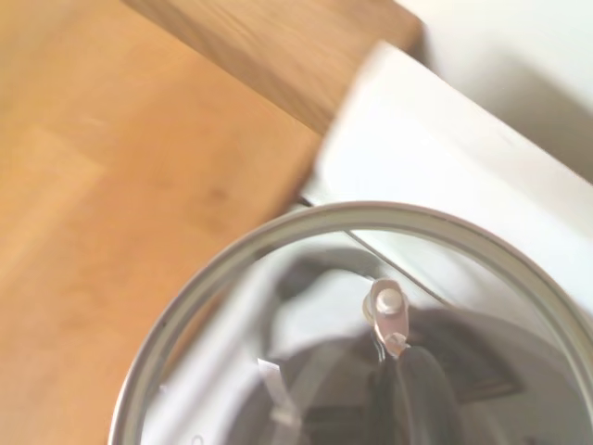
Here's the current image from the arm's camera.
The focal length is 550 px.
Estimate the distance between the camera and pixel x=189, y=39.
(A) 17.8 cm
(B) 8.6 cm
(C) 36.9 cm
=> (C)
Estimate the distance between the camera and pixel x=546, y=243.
(A) 87.4 cm
(B) 29.5 cm
(C) 50.8 cm
(D) 17.1 cm
=> (B)
Estimate the distance between the camera and pixel x=205, y=396.
(A) 19.7 cm
(B) 30.8 cm
=> (B)
Estimate the distance between the camera and pixel x=132, y=128.
(A) 17.5 cm
(B) 34.0 cm
=> (B)
Estimate the distance between the camera and pixel x=249, y=143.
(A) 10.5 cm
(B) 5.7 cm
(C) 35.1 cm
(D) 19.2 cm
=> (C)
Estimate the distance between the camera and pixel x=130, y=25.
(A) 36.0 cm
(B) 24.3 cm
=> (A)
Need depth of pixel x=177, y=64 from the camera.
(A) 35.8 cm
(B) 125.9 cm
(C) 19.1 cm
(D) 67.1 cm
=> (A)
What's the distance between pixel x=205, y=396 and pixel x=130, y=25?
(A) 90.6 cm
(B) 46.2 cm
(C) 12.0 cm
(D) 23.6 cm
=> (D)
